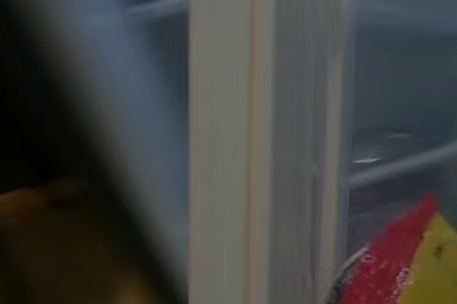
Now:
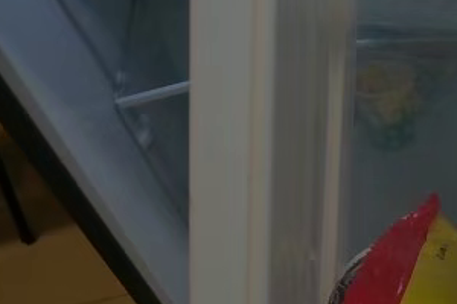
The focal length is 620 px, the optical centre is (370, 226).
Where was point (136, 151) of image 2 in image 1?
hidden
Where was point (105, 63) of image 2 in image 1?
hidden
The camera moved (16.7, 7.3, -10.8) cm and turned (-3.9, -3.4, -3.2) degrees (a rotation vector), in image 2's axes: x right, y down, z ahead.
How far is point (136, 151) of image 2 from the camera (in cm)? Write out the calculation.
Same point in image 1: hidden, so can't triangulate
Depth by eye: about 67.5 cm
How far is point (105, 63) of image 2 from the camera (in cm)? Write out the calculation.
Same point in image 1: hidden, so can't triangulate
Depth by eye: about 64.9 cm
